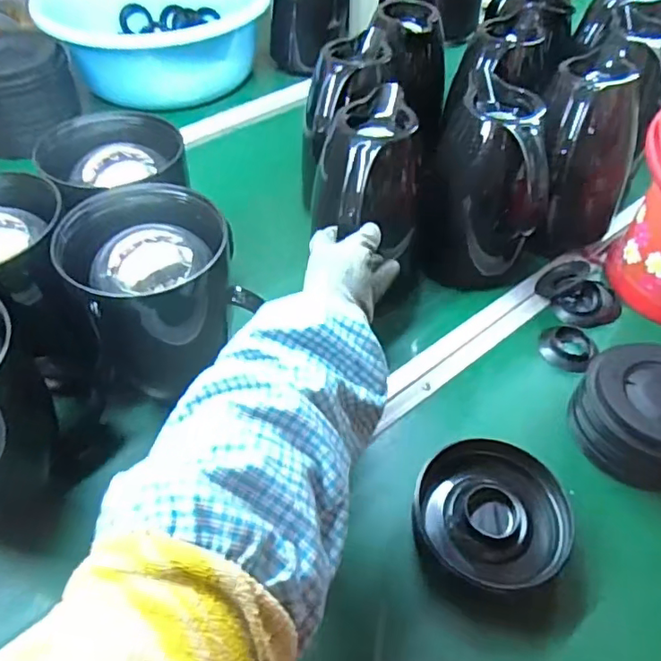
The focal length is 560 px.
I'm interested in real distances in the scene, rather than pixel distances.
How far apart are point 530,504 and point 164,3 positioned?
42.55 inches

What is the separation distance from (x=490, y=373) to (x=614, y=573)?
20.9cm

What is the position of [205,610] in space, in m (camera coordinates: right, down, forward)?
(-0.049, 0.109, 0.217)

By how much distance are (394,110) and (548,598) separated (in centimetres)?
45.6

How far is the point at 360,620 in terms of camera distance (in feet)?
1.401

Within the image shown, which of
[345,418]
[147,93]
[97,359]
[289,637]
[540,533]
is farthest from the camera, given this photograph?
[147,93]

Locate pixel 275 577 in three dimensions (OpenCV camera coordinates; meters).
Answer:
(-0.025, 0.110, 0.248)

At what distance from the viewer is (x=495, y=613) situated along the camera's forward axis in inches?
17.25

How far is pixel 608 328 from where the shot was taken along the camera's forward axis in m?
0.622

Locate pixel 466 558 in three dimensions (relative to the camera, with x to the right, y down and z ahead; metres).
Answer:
(0.108, 0.181, 0.442)

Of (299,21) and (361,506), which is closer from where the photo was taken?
(361,506)

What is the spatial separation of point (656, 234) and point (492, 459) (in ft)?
1.046

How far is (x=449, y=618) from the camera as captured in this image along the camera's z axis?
1.436 feet

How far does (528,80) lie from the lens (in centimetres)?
67.4

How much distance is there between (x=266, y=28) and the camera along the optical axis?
38.03 inches

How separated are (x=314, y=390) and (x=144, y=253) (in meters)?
0.225

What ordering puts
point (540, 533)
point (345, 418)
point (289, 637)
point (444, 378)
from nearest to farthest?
point (289, 637)
point (345, 418)
point (540, 533)
point (444, 378)

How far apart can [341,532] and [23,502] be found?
12.78 inches

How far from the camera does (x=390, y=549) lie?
0.461 metres

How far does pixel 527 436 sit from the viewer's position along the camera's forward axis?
1.730 feet

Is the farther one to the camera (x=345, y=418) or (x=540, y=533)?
(x=540, y=533)

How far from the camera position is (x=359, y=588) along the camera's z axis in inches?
17.34
